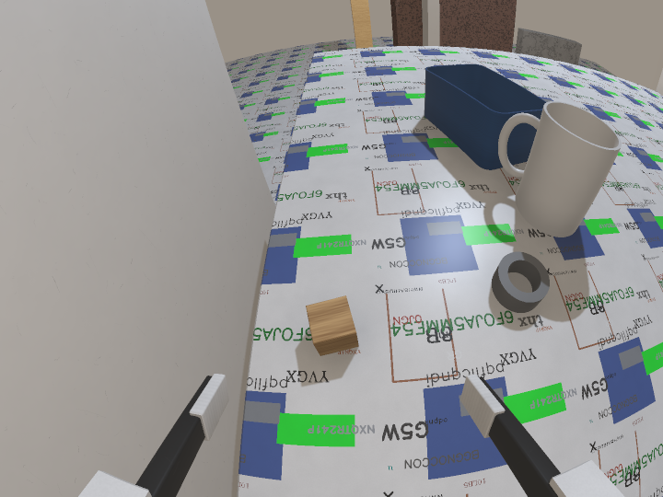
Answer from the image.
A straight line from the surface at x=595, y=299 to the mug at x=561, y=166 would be 5.1 in long.
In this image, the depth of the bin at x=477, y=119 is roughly 11.4 in.
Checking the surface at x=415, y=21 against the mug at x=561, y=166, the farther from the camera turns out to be the surface at x=415, y=21.
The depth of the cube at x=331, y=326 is 7.7 in.
